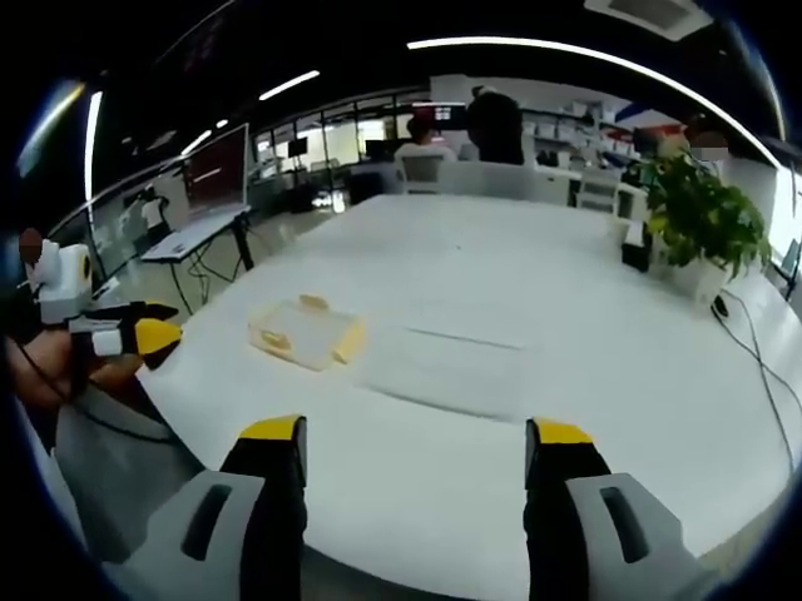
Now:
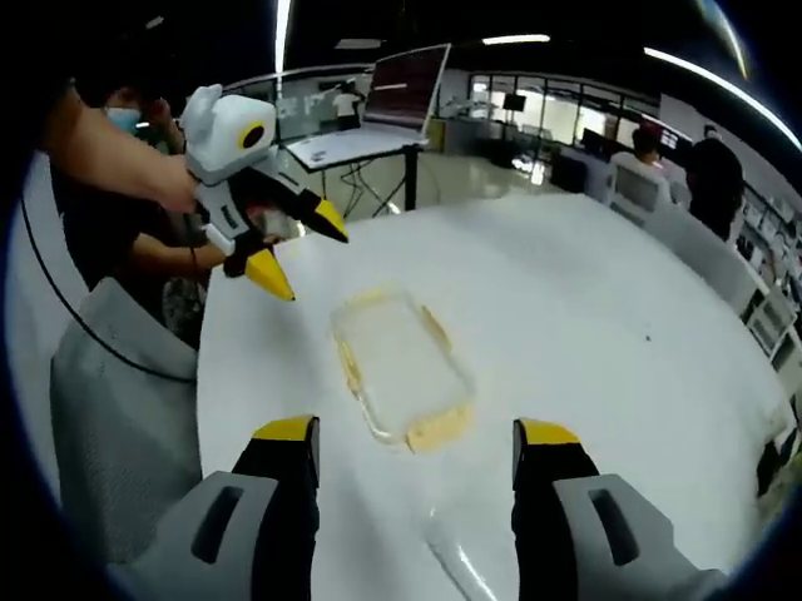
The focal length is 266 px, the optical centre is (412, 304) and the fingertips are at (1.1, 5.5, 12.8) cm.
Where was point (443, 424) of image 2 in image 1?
[350, 339]
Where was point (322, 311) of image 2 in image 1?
[237, 338]
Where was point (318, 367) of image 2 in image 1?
[256, 364]
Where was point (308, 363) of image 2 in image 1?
[248, 367]
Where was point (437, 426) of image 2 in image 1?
[347, 342]
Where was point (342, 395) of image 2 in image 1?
[281, 366]
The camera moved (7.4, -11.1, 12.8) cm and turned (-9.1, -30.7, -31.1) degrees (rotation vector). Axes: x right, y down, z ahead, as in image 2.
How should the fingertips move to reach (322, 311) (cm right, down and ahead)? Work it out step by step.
In image 1: (237, 338)
Lens distortion: too large to triangulate
Estimated depth ≈ 32.4 cm
Right of the camera ≈ -11.4 cm
Down from the camera ≈ 0.8 cm
From the fingertips = (right, down, depth) - fingertips = (-11.4, 0.8, 32.4) - (1.1, 5.5, 12.8) = (-12.5, -4.7, 19.6) cm
If I closed now, would that point be between the fingertips? no
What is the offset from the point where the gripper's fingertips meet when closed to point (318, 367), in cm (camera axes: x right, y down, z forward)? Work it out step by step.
In image 1: (256, 364)
Lens distortion: too large to triangulate
Estimated depth ≈ 26.3 cm
Right of the camera ≈ -9.9 cm
Down from the camera ≈ 6.7 cm
From the fingertips = (right, down, depth) - fingertips = (-9.9, 6.7, 26.3) - (1.1, 5.5, 12.8) = (-11.0, 1.2, 13.5) cm
If I closed now, would that point be between the fingertips? no
